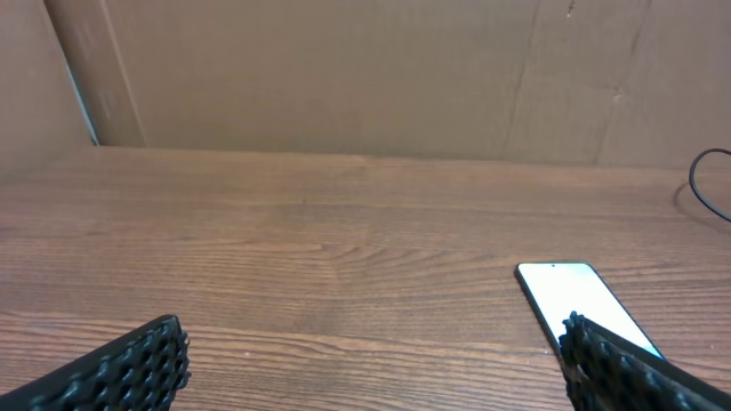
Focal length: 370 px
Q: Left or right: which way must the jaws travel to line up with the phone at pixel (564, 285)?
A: Easy: right.
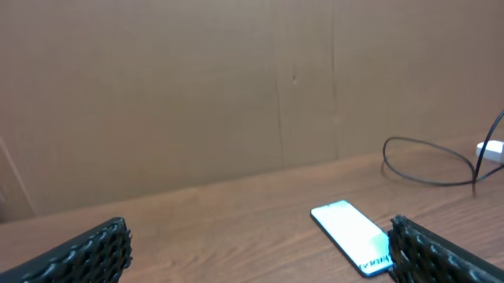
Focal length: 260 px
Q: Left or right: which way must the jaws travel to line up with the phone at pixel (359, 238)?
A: Easy: right.
